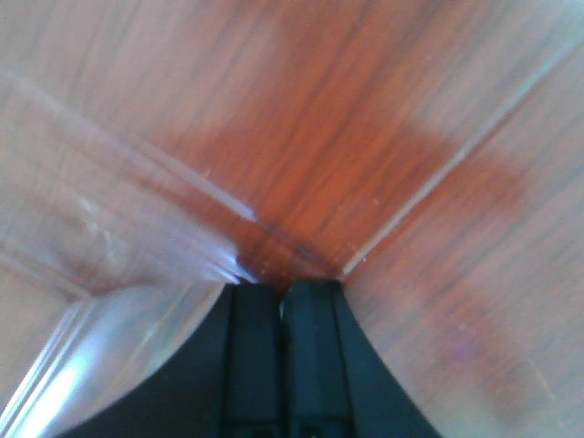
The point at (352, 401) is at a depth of 0.07 m.
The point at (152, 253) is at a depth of 0.12 m.
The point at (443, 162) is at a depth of 0.10 m.
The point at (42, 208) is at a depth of 0.12 m.
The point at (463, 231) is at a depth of 0.11 m.
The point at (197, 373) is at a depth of 0.08 m.
